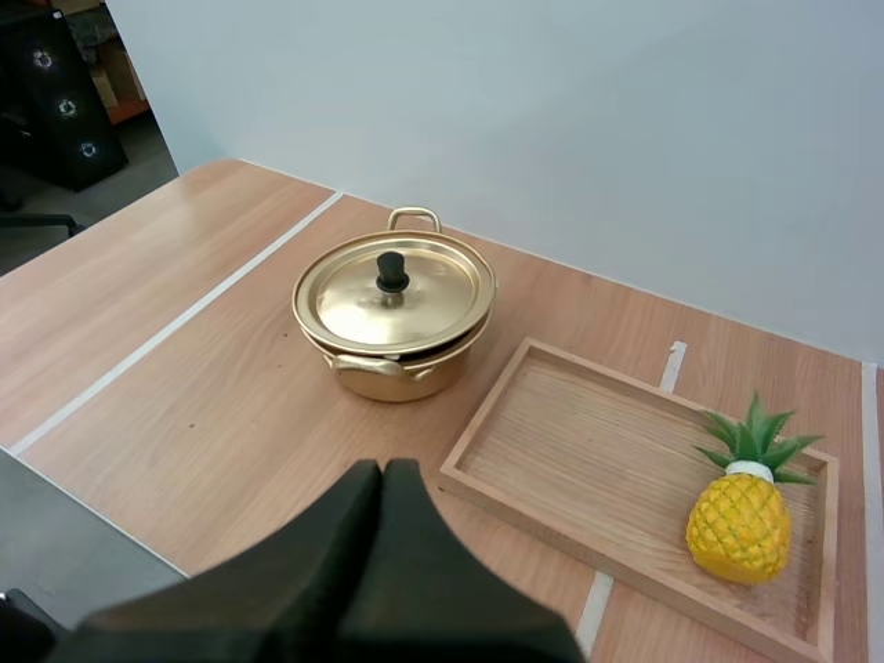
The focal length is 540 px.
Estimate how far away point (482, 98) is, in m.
0.518
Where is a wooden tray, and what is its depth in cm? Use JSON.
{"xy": [575, 452], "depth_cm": 42.1}
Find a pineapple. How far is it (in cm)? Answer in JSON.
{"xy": [741, 524], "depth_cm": 32.2}
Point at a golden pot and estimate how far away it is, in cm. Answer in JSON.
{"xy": [394, 304], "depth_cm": 43.6}
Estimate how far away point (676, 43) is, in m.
0.409
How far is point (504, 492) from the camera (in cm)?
39.6
